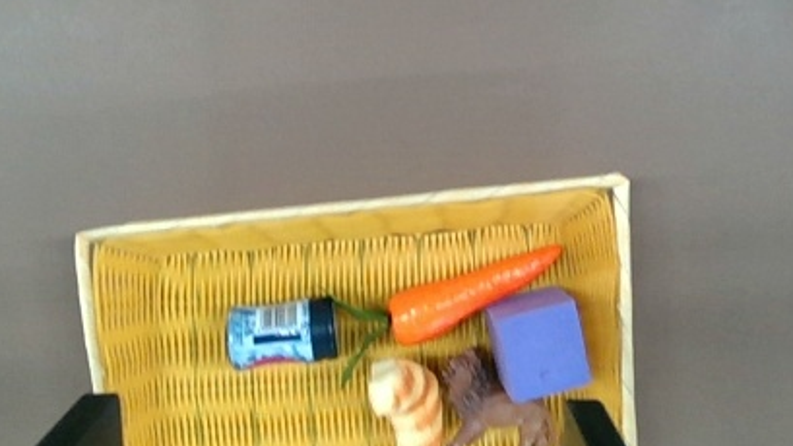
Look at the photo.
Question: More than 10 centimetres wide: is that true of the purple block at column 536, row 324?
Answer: No

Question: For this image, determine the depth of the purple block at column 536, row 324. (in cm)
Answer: About 53.1 centimetres

